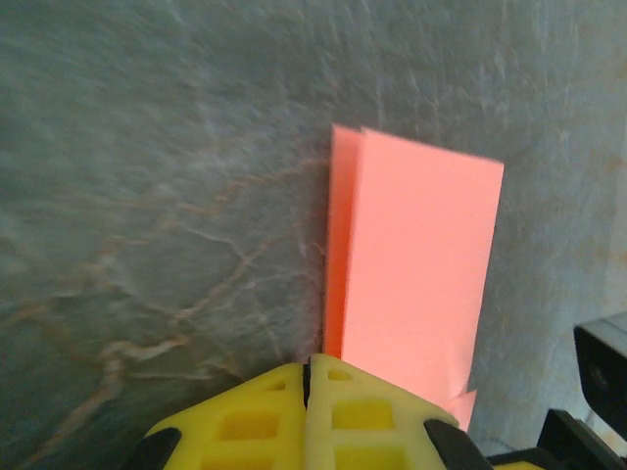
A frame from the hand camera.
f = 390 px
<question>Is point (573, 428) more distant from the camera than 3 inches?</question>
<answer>Yes</answer>
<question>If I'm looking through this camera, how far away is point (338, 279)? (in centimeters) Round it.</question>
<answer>Around 10 centimeters</answer>
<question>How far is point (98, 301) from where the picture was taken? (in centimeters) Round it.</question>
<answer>Around 6 centimeters</answer>
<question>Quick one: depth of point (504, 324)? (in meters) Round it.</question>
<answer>Around 0.22 meters</answer>
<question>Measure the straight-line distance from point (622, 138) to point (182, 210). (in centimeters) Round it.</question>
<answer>Around 64 centimeters</answer>
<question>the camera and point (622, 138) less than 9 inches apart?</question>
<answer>No</answer>
